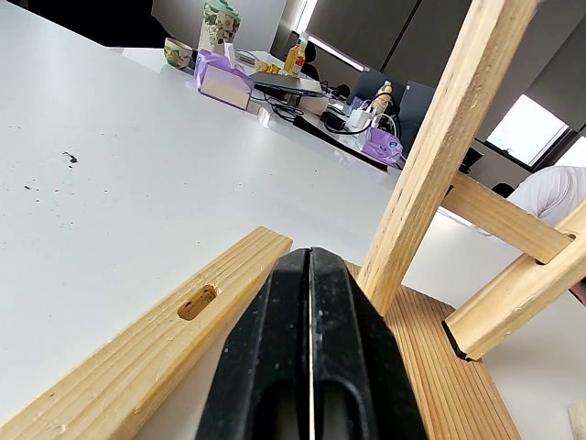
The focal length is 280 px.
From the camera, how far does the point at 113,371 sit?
0.12m

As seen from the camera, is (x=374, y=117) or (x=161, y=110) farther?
(x=374, y=117)

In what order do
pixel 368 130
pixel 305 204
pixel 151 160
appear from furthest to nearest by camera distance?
pixel 368 130 → pixel 305 204 → pixel 151 160

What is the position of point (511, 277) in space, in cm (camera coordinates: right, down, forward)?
(15.9, 3.0, 21.3)

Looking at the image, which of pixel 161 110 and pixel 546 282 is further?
pixel 161 110

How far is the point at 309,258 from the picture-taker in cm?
9.3

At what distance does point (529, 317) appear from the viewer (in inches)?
7.99

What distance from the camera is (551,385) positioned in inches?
11.29

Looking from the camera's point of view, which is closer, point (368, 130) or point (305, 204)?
point (305, 204)

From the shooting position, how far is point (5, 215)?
16.7cm

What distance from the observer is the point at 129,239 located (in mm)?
196

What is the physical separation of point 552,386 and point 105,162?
1.613ft

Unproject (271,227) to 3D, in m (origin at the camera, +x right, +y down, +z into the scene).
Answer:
(-0.032, -0.010, 0.288)

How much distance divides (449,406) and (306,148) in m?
0.51

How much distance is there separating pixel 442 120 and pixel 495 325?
0.16m

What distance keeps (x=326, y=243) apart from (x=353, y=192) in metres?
0.21

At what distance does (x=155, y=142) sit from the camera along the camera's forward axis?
1.043 ft

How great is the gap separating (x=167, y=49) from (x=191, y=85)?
0.356 ft

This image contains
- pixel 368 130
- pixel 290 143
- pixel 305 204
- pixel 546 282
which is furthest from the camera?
pixel 368 130

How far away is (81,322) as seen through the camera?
0.468 ft

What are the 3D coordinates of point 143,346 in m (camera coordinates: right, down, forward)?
(-0.076, 0.051, 0.133)

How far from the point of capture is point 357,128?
926 millimetres

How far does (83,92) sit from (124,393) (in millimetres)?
374
